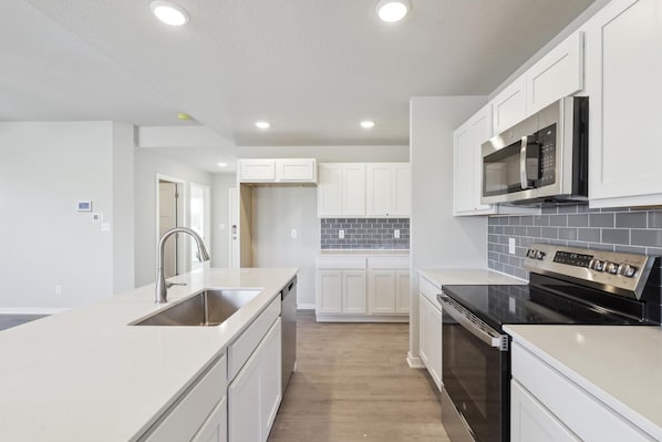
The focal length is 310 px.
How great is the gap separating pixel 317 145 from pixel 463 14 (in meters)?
2.91

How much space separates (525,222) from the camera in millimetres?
2120

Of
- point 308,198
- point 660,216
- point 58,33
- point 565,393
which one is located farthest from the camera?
point 308,198

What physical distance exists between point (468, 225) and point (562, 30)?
1468 millimetres

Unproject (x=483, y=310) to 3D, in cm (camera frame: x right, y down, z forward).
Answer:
(70, 41, 140)

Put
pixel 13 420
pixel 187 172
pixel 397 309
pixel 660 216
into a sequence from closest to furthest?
pixel 13 420, pixel 660 216, pixel 397 309, pixel 187 172

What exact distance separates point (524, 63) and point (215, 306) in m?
2.68

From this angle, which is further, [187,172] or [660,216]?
[187,172]

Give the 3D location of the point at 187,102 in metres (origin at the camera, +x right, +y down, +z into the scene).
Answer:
(-1.34, -1.11, 2.93)

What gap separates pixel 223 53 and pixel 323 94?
931mm

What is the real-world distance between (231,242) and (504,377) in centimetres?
582

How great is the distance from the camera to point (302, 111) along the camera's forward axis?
3.13 meters

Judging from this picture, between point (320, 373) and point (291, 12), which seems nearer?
point (291, 12)

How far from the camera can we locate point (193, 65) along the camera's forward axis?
7.35ft

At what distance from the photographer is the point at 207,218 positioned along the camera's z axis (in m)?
6.43

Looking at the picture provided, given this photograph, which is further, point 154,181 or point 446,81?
point 154,181

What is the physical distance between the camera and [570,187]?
3.99 ft

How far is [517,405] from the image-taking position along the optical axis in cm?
112

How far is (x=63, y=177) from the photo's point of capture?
4165 millimetres

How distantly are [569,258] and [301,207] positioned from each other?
3.48m

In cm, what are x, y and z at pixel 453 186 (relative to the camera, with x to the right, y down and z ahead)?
(107, -30, 267)

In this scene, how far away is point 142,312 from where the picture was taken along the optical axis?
143 centimetres

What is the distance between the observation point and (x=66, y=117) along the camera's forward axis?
13.1 feet
